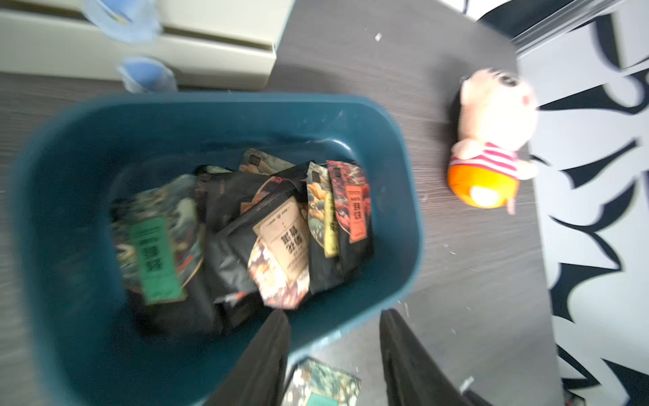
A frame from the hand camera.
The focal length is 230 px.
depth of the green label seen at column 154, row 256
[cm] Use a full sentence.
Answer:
From where the picture was taken, the green label seen at column 154, row 256 is about 13.8 cm away.
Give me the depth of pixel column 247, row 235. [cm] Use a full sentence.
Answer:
The range from the camera to pixel column 247, row 235 is 14.5 cm.
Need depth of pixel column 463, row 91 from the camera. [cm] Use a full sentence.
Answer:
The range from the camera to pixel column 463, row 91 is 31.1 cm.
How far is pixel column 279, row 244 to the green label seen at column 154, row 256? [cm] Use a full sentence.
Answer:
The actual distance between pixel column 279, row 244 and the green label seen at column 154, row 256 is close to 7.5 cm.
